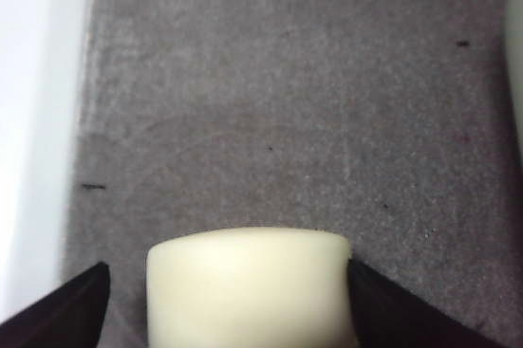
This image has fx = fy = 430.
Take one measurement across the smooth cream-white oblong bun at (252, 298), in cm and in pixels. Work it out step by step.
Actual size ≈ 5.3 cm
Edges: (147, 305), (348, 293)
Apparent size = √((348 - 147)² + (305 - 293)²) = 201 px
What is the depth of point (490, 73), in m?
0.158
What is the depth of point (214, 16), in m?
0.162
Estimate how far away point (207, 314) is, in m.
0.103
